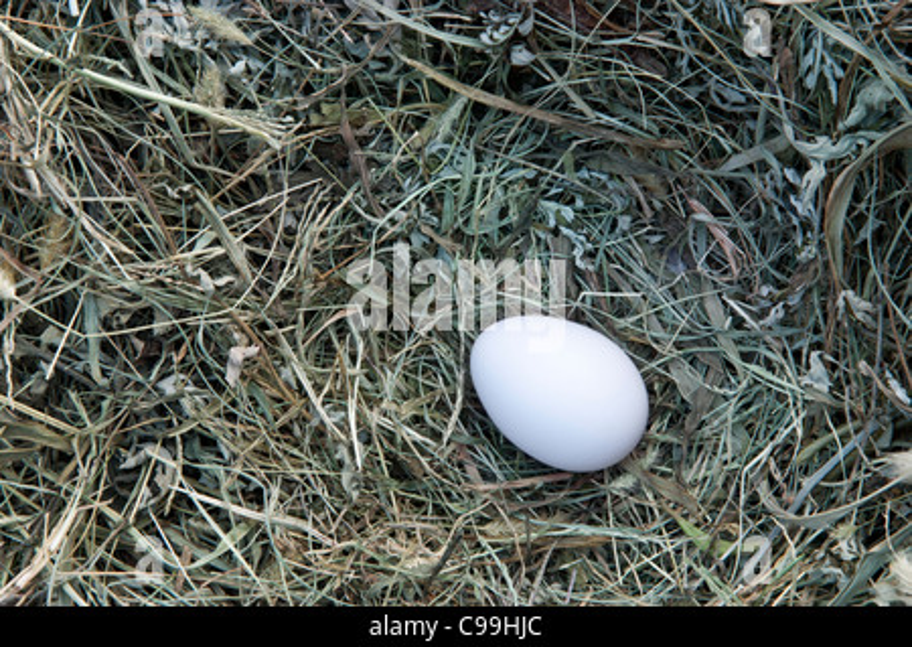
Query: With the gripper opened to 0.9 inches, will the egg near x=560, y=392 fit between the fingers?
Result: no
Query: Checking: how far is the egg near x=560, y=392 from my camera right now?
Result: It's about 15.2 inches away.
